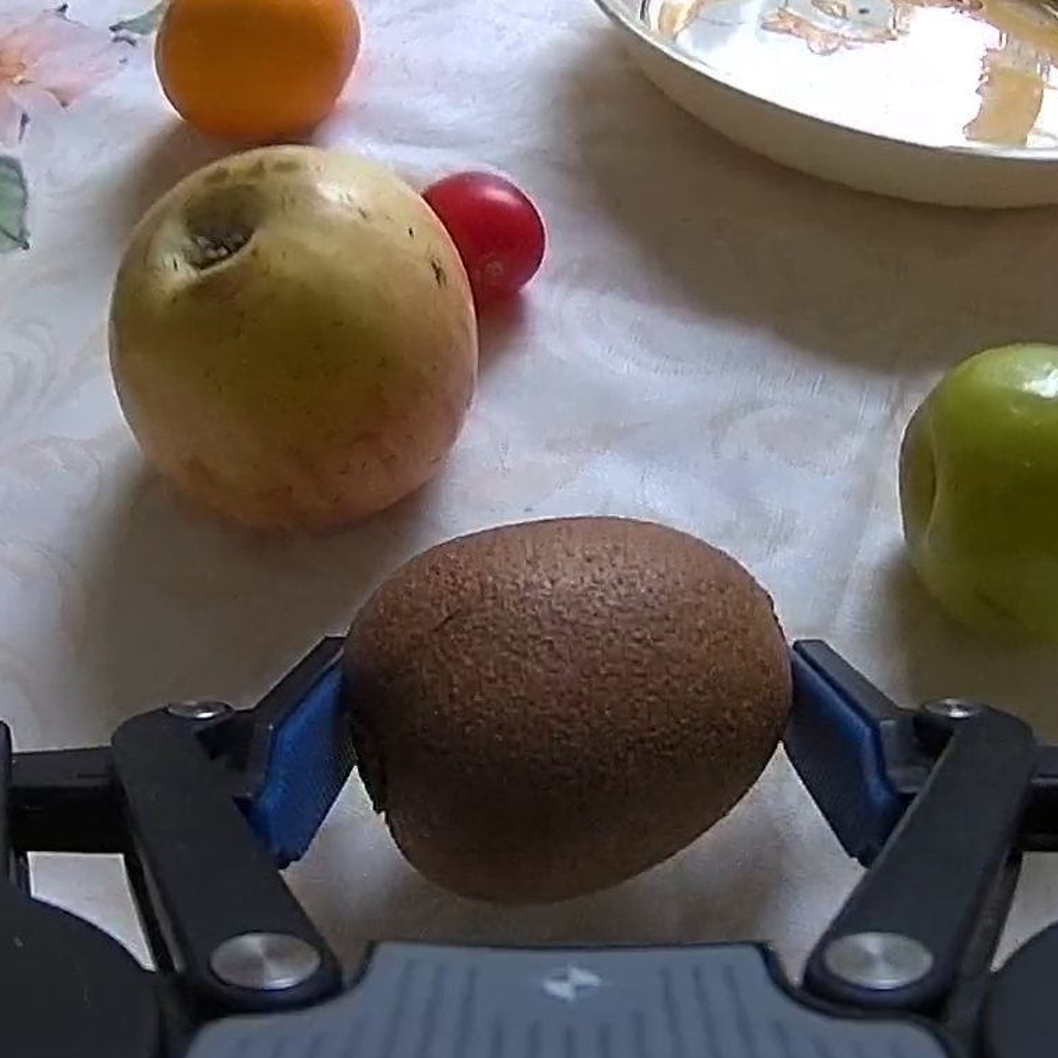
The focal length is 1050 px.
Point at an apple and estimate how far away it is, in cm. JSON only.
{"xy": [1037, 464], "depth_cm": 15.4}
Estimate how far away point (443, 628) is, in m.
0.116
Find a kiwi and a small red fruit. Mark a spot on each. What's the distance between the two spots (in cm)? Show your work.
Kiwi: at (570, 698), depth ≈ 11.0 cm
Small red fruit: at (494, 224), depth ≈ 22.3 cm
Difference across the image ≈ 7.3 cm
Depth difference = 22.3 - 11.0 = 11.3 cm
Distance = √(difference across the image² + depth difference²) = √(7.3² + 11.3²) = 13.5 cm
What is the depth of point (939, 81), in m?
0.288
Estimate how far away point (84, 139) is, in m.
0.288
